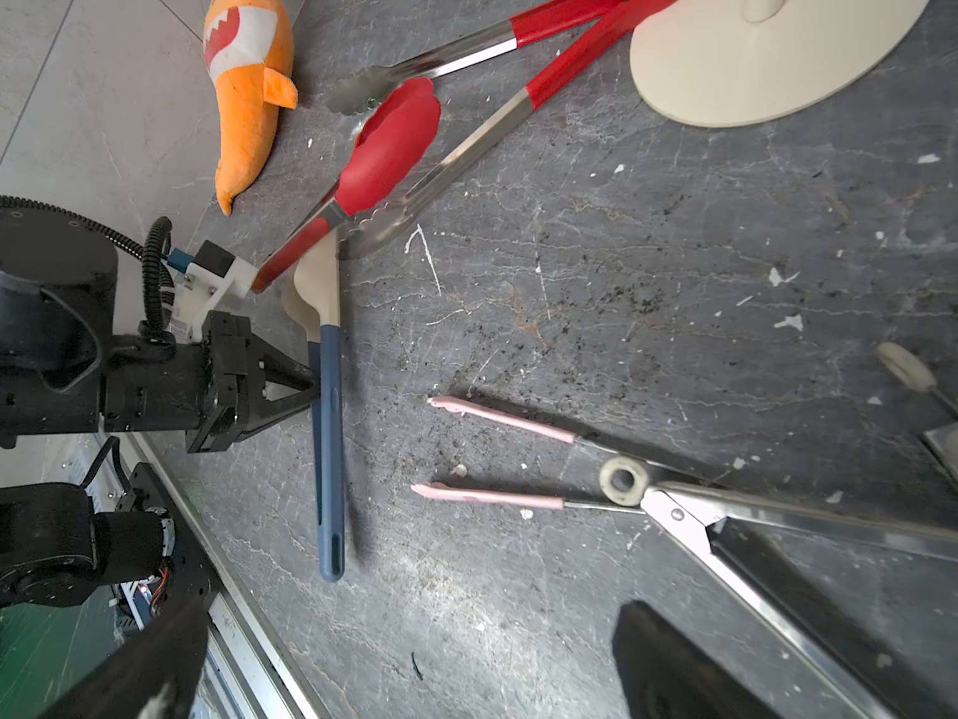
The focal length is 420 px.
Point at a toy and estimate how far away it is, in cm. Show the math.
Position in the image: (247, 27)
Edge pixels: (219, 107), (296, 101)
Size in pixels = √((296 − 219)² + (107 − 101)²) = 77 px
True size ≈ 8.4 cm
Distance = focal length × true size ÷ size in pixels = 420 × 8.4 ÷ 77 = 45.8 cm
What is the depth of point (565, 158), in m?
0.299
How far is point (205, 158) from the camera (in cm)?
60.3
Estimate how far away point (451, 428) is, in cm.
30.3
